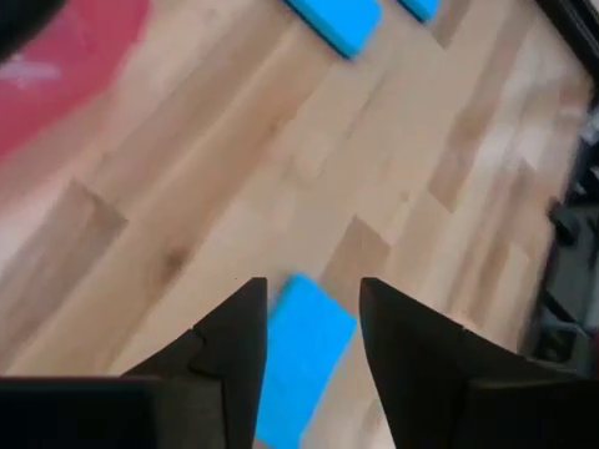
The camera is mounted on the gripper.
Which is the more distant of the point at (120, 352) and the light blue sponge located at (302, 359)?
The light blue sponge located at (302, 359)

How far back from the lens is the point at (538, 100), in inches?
Approx. 19.9 in

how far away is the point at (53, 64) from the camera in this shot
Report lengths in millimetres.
Approx. 212 mm

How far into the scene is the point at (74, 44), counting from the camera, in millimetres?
Approx. 217 mm

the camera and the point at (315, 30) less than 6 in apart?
No

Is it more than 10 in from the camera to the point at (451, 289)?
Yes

